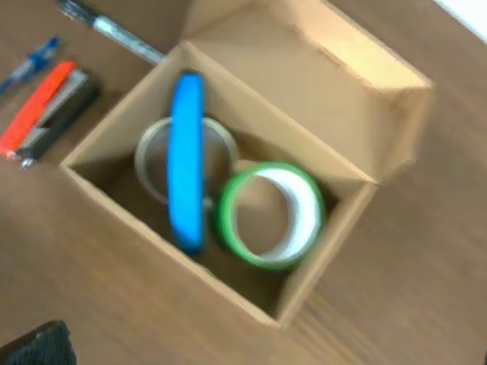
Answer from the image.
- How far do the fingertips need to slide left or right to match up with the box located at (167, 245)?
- left by 8 cm
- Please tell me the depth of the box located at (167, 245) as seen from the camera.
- 30 cm
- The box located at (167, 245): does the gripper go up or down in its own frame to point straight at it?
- down
